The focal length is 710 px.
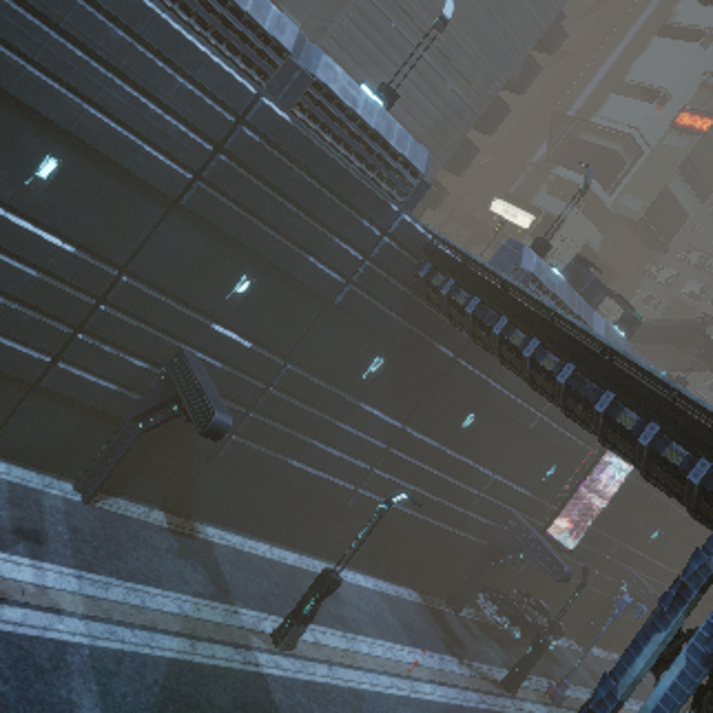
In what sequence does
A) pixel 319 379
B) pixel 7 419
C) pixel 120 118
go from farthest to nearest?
pixel 319 379
pixel 7 419
pixel 120 118

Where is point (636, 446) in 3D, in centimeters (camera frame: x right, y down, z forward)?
(622, 189, 1574)

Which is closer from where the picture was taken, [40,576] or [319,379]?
[40,576]

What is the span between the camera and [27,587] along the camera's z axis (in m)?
17.1

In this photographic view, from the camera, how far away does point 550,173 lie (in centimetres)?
5581

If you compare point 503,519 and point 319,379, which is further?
point 503,519

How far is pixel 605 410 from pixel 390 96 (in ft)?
41.6

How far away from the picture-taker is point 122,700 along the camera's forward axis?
53.4 feet

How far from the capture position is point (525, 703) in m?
29.6

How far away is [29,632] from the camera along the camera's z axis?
16.1 m

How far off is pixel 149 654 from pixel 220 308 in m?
8.72

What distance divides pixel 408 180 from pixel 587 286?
13359 mm

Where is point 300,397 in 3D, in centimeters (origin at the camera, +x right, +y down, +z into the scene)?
(-175, 116, 2372)

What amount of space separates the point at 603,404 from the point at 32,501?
1461cm

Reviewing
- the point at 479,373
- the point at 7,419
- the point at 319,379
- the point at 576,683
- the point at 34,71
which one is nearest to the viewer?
the point at 34,71

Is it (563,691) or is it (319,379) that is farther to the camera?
(563,691)

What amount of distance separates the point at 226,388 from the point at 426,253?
24.8 feet

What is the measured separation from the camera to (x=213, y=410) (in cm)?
1823

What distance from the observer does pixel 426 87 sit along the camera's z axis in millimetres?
32429

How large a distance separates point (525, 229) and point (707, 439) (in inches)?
1659

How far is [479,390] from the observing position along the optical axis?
27.6 m

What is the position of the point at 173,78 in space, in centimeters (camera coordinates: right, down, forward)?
(-449, -692, 1698)

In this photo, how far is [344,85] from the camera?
19803 mm
